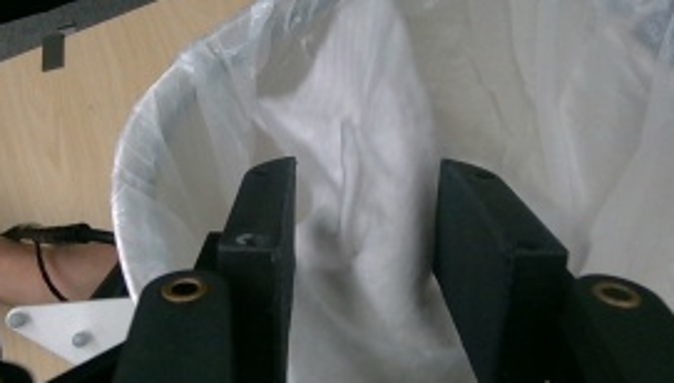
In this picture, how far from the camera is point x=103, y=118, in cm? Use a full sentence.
Point x=103, y=118 is at a depth of 48 centimeters.

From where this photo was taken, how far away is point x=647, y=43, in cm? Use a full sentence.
From where the picture was taken, point x=647, y=43 is about 19 centimeters away.

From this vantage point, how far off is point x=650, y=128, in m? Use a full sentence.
In camera coordinates, point x=650, y=128 has a depth of 0.20 meters.

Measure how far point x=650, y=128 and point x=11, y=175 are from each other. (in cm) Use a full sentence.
A straight line from point x=650, y=128 to point x=11, y=175 would be 48 centimeters long.

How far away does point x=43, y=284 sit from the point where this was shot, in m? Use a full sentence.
Point x=43, y=284 is at a depth of 0.33 meters.

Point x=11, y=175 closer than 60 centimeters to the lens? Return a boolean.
True

